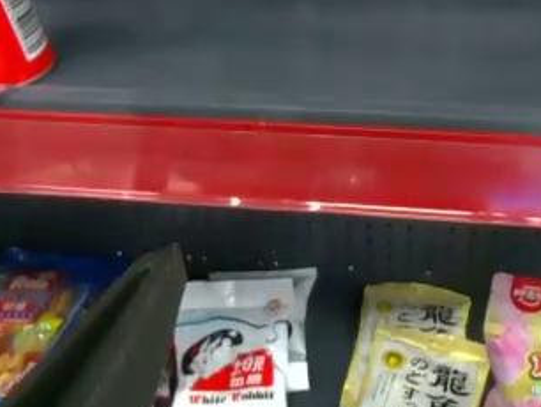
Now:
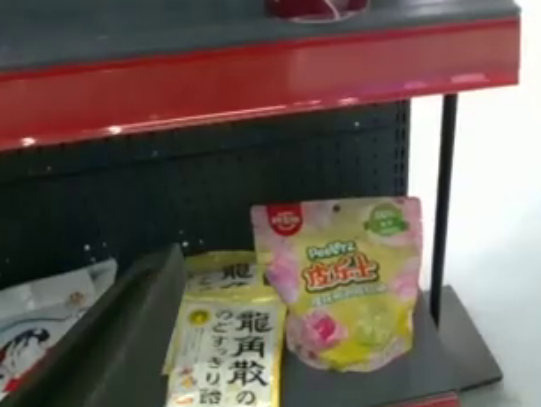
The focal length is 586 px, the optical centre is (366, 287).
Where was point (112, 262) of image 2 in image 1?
[312, 271]
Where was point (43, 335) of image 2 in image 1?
[236, 338]
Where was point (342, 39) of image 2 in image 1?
out of view
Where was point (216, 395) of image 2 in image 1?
out of view
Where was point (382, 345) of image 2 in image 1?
out of view
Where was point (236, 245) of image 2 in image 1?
[442, 283]
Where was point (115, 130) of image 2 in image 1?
[429, 215]
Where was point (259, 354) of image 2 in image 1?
out of view
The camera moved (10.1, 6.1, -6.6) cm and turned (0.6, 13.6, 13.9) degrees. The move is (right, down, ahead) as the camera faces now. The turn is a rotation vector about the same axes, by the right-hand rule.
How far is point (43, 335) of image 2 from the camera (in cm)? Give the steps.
In image 1: (236, 338)
Lens distortion: small
Corrected for the turn = (236, 338) rotated by (-0.6, -13.6, -13.9) degrees = (99, 399)
Shift in y = 399 - 335 = 64 px
Pixels from centre = 399 - 287 = 112 px
Depth = (focal length × move down - pixels from centre × move ahead) / shift = (586 × 6.1 - 112 × (-6.6)) / 64 = (3574.6 - (-739.2)) / 64 = 4313.8 / 64 = 67.4 cm
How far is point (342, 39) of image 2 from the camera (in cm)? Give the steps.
In image 1: out of view, so can't triangulate
Depth by eye ≈ 34.1 cm
